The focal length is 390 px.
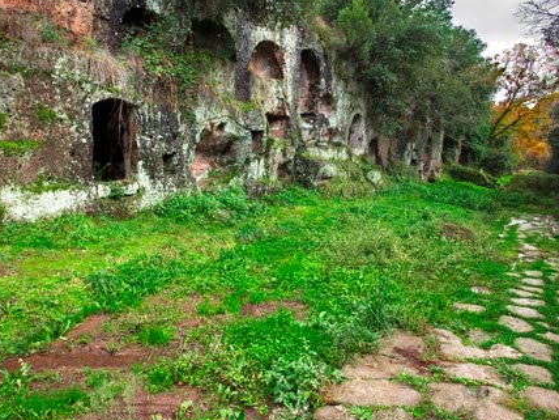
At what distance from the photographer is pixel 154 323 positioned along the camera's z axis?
14.5 ft

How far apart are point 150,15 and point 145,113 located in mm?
3258

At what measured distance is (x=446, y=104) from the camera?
77.9ft

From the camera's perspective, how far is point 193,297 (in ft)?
17.4

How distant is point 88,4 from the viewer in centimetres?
938

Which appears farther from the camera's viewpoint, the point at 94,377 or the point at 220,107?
the point at 220,107

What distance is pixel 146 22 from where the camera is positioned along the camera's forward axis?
10771mm

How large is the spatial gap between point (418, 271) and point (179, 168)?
670 centimetres

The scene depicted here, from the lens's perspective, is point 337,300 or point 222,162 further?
point 222,162

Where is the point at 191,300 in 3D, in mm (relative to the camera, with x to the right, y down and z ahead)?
(-1213, 1210, 5214)

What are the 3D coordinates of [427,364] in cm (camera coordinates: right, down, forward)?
(144, 151, 406)

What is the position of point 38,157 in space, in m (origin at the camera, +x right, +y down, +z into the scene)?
(-5.03, -1.09, 7.60)

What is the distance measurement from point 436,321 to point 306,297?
1602 mm

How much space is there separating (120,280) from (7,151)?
167 inches

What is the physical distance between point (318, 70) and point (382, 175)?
6.85 metres

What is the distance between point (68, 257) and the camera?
20.0 ft

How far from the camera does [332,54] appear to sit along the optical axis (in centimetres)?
1780

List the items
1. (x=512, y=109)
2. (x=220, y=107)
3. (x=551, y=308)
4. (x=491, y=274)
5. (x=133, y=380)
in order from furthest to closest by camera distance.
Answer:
(x=512, y=109) > (x=220, y=107) > (x=491, y=274) > (x=551, y=308) > (x=133, y=380)

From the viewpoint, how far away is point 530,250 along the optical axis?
30.6 ft

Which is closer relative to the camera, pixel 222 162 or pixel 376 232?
pixel 376 232

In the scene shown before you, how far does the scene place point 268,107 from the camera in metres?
15.0

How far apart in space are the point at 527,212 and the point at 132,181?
1461 cm

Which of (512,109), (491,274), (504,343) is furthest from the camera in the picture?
(512,109)
